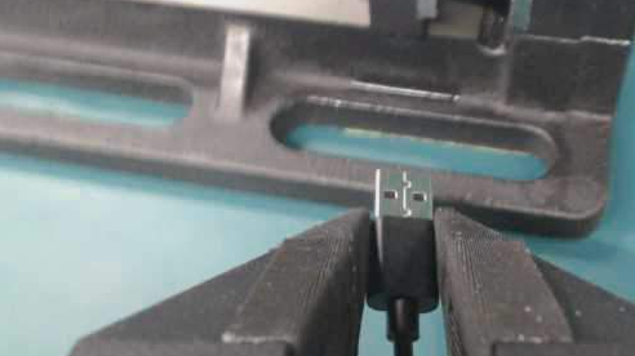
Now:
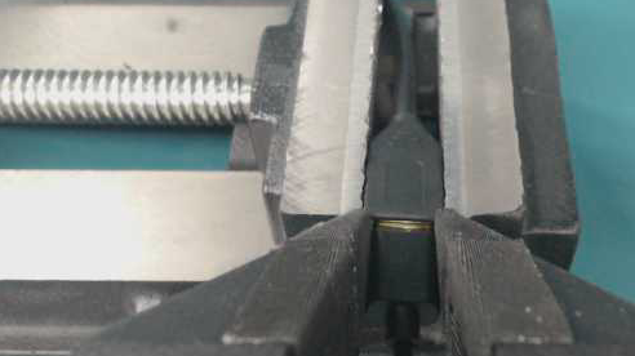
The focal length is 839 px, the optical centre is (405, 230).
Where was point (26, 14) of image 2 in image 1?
out of view
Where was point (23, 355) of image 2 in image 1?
[126, 76]
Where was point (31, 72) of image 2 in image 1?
out of view
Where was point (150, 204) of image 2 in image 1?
out of view
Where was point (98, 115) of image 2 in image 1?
out of view
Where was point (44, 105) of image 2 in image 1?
out of view
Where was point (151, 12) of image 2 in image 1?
out of view
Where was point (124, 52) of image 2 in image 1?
out of view
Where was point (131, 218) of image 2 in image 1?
out of view
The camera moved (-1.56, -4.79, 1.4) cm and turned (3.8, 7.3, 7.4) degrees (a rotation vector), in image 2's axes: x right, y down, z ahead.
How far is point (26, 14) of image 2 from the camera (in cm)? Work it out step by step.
Match in image 1: out of view, so can't triangulate
Depth by eye: about 26.5 cm
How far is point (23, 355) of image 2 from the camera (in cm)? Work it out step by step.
Match in image 1: (126, 76)
Lens distortion: small
Without the rotation = (126, 76) rotated by (-3.8, -7.3, -7.4) degrees = (-10, 172)
Shift in y = 172 - 355 = -183 px
Pixels from centre = 172 - 230 = -58 px
Depth = (focal length * move down - pixels from centre * move ahead) / shift = (839 * (-4.79) - (-58) * 1.4) / (-183) = (-4018.81 - (-81.2)) / (-183) = -3937.61 / (-183) = 21.5 cm
